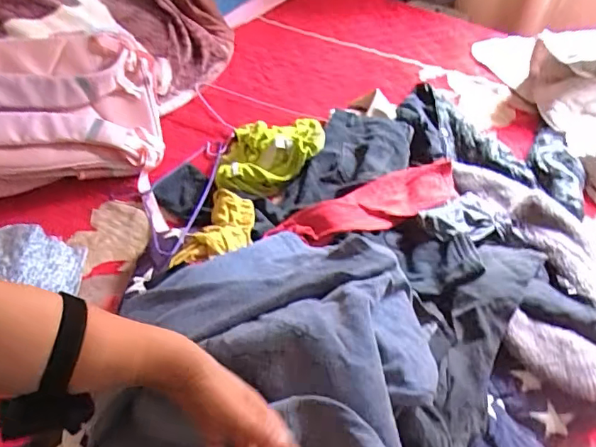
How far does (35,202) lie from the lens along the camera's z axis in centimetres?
105.5

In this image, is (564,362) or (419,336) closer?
(419,336)

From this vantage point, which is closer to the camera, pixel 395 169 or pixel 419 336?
pixel 419 336

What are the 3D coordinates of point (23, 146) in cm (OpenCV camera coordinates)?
(-52.9, -14.8, 97.7)

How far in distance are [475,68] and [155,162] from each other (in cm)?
105.9

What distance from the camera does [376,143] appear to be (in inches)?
44.96

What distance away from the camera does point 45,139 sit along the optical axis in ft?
3.255

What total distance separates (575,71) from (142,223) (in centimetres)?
115.6

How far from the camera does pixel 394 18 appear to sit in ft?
5.209

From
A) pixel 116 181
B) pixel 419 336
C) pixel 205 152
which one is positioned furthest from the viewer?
pixel 205 152

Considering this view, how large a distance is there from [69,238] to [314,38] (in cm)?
93.3

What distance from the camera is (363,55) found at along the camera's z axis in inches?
58.96

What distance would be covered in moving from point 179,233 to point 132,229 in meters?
0.134

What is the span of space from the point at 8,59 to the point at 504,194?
104.4 cm

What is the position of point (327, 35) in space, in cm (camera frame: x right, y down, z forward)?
(8.9, -57.2, 158.1)

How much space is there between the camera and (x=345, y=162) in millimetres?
1132

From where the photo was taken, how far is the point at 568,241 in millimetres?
999

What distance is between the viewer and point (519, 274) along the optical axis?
0.908 metres

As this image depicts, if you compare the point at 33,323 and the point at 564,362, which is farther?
the point at 564,362

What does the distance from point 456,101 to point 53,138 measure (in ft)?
3.459

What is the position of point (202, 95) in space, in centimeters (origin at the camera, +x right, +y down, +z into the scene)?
(-24.6, -32.9, 132.1)

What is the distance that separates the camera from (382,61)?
148.0 cm

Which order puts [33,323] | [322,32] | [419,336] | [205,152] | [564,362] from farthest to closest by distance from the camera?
1. [322,32]
2. [205,152]
3. [564,362]
4. [419,336]
5. [33,323]
